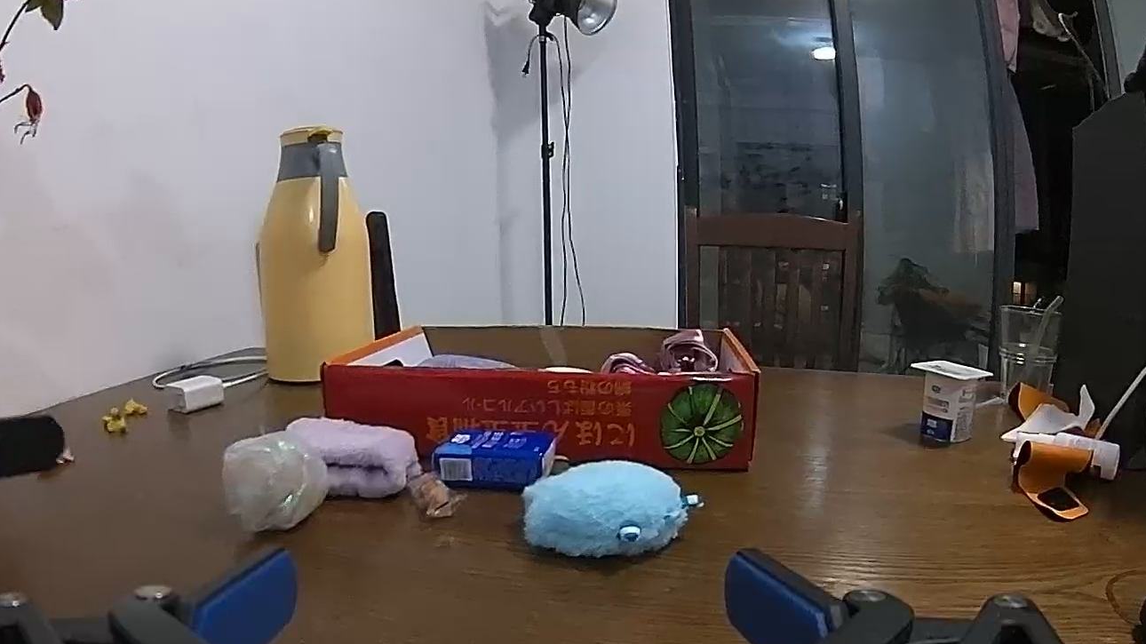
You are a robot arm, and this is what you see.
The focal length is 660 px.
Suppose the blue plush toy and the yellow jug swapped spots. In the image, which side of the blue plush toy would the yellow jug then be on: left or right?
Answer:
right
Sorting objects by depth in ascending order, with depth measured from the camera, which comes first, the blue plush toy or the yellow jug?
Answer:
the blue plush toy
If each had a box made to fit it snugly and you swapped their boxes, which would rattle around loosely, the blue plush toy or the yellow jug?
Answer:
the blue plush toy
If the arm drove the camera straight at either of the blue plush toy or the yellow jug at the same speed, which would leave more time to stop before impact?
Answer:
the yellow jug
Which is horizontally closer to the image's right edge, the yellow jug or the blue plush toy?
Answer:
the blue plush toy
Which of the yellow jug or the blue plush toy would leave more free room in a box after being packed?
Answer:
the blue plush toy
